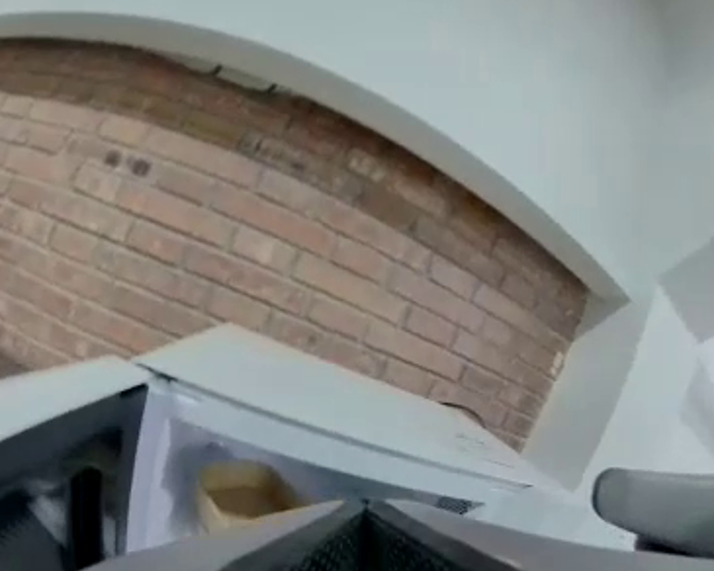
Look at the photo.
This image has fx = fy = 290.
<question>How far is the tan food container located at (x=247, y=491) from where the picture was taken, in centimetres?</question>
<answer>~31.0 cm</answer>
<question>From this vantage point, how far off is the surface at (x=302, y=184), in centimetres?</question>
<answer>~54.6 cm</answer>
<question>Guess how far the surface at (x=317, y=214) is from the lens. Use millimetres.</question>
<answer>~550 mm</answer>
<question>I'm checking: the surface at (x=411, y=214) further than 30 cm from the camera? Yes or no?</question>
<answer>Yes</answer>
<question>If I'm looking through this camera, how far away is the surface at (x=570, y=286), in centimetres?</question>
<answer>~67.9 cm</answer>
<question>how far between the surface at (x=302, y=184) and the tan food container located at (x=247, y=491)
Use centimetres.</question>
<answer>~51.1 cm</answer>
